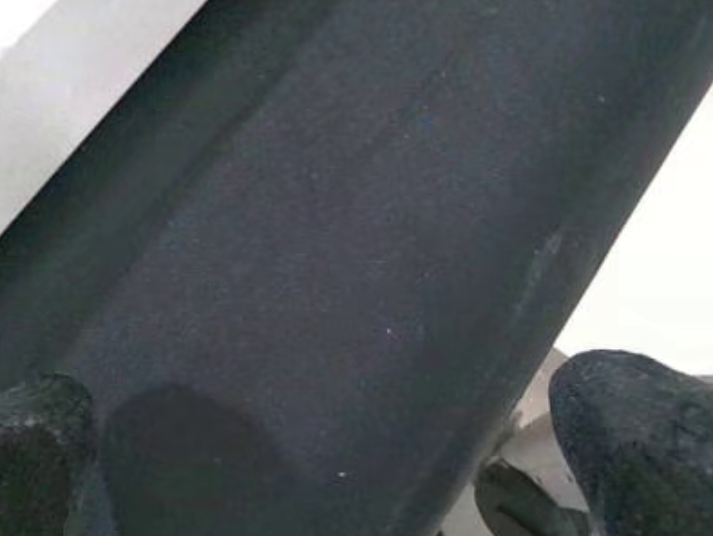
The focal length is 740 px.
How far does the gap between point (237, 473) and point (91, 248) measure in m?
0.042

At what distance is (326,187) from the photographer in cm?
12.6

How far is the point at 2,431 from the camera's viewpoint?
2.89 inches

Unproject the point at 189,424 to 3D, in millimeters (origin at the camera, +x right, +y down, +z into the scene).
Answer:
(-26, 24, 109)

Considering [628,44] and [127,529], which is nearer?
[127,529]

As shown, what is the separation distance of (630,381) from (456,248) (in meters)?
0.042

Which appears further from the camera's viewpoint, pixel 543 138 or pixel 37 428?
pixel 543 138

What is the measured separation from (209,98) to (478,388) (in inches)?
2.63

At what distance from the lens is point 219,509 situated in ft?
0.344

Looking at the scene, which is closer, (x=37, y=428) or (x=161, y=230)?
(x=37, y=428)

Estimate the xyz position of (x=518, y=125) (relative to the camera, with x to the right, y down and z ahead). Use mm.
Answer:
(28, -25, 136)

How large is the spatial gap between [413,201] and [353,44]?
33 millimetres

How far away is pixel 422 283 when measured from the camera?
12.2 centimetres

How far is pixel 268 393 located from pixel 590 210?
6.5 cm

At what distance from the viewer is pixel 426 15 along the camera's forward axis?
142 mm

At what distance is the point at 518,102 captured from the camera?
0.138 m

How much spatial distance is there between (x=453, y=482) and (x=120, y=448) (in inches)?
2.00

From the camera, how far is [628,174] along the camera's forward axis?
0.451 ft

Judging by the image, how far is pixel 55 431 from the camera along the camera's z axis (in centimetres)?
8.1

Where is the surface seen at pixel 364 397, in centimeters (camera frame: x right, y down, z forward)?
(0.1, 2.0, 11.4)

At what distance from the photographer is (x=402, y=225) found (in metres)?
0.126
